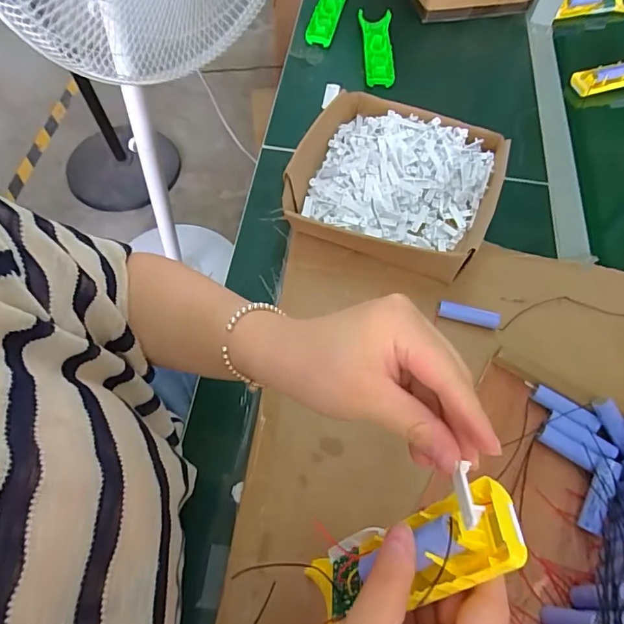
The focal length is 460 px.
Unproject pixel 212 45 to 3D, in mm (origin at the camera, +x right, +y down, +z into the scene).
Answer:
(-141, -377, 644)

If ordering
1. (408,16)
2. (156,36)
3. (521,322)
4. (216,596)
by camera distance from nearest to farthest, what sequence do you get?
1. (216,596)
2. (521,322)
3. (156,36)
4. (408,16)

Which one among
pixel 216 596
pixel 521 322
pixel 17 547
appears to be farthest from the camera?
pixel 521 322

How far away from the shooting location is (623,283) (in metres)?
0.540

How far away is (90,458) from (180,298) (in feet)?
0.446

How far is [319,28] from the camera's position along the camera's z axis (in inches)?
29.62

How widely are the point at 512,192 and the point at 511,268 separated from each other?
0.414ft

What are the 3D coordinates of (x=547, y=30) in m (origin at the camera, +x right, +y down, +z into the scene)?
(0.421, -0.502, 0.812)

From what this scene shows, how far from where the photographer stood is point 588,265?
0.557m

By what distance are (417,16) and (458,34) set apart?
0.079 m

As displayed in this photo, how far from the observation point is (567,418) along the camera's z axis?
1.440ft

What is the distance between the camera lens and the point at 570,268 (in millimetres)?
550

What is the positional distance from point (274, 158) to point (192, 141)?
113.5cm

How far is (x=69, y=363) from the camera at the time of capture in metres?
0.290

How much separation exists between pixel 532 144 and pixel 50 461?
76.4 cm

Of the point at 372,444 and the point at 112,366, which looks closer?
the point at 112,366

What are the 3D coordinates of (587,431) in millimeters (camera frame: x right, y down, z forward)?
(263, 114, 435)

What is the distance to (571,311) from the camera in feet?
1.727

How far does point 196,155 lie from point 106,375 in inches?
57.37

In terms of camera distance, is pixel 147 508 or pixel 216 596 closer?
pixel 147 508

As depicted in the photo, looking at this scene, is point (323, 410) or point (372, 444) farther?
point (372, 444)

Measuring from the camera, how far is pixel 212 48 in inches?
25.49

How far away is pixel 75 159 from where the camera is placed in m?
1.485
